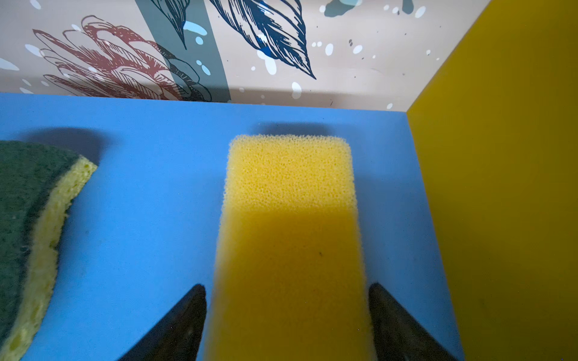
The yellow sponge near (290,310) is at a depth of 86 mm.
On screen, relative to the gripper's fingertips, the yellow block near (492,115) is higher.
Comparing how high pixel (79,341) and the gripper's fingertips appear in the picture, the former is lower.
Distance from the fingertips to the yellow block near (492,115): 122 mm.
